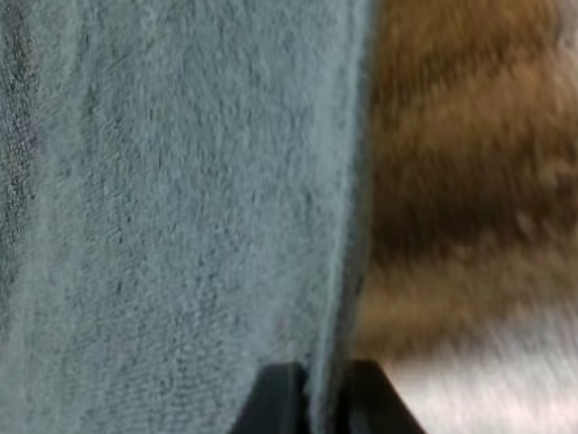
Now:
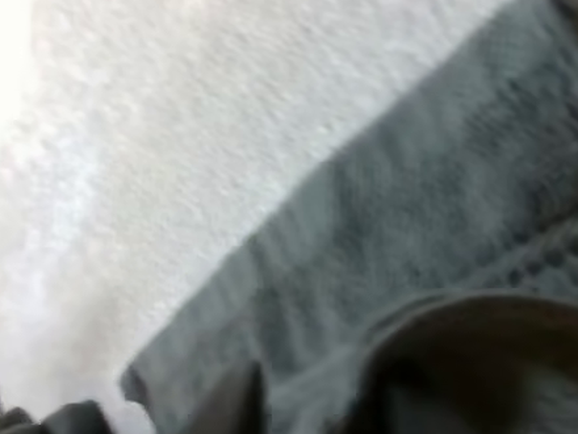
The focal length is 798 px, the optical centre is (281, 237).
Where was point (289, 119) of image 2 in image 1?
out of view
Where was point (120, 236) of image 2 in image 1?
out of view
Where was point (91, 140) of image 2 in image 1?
out of view
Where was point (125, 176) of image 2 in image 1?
out of view
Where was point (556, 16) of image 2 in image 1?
out of view
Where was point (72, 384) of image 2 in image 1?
out of view
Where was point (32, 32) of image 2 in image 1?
out of view
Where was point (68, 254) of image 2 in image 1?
out of view
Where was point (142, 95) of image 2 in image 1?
out of view
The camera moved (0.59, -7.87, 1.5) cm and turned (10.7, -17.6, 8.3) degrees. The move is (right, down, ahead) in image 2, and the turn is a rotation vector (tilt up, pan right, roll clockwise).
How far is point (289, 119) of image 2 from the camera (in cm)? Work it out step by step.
Match in image 1: out of view, so can't triangulate
Estimated depth ~ 24.5 cm
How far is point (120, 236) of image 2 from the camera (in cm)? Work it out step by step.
Match in image 1: out of view, so can't triangulate
Estimated depth ~ 37.5 cm
